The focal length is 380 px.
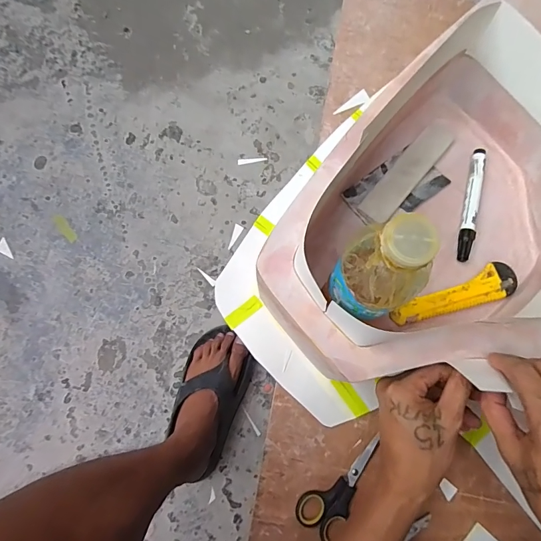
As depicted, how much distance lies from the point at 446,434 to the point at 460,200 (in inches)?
10.56

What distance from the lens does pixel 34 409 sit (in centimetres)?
65.8

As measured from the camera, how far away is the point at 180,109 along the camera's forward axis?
0.817 meters

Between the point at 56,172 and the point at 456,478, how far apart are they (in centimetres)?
85.2

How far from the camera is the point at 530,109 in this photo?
40.5cm

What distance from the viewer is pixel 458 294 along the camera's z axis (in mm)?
415

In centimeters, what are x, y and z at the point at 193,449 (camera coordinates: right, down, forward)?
(-10.8, 25.2, 53.3)

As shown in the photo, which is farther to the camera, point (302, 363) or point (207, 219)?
point (207, 219)

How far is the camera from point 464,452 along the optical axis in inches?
16.99

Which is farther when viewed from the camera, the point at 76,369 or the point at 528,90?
the point at 76,369

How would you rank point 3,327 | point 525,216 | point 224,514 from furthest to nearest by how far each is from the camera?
1. point 3,327
2. point 224,514
3. point 525,216

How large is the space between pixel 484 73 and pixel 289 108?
1.522ft

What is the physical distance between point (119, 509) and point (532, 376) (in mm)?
342

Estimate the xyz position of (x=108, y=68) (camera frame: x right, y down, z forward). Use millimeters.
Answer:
(-358, -448, 837)

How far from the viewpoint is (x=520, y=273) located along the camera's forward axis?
1.419 ft

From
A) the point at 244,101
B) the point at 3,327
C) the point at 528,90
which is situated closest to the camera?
the point at 528,90

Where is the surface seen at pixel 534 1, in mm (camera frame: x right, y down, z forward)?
(295, -301, 424)

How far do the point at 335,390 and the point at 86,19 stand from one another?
0.974 meters

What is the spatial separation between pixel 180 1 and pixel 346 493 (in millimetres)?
1046

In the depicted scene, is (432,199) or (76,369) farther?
(76,369)

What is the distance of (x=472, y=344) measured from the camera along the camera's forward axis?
33.7 centimetres

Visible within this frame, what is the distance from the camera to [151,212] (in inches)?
29.84

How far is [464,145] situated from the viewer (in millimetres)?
467
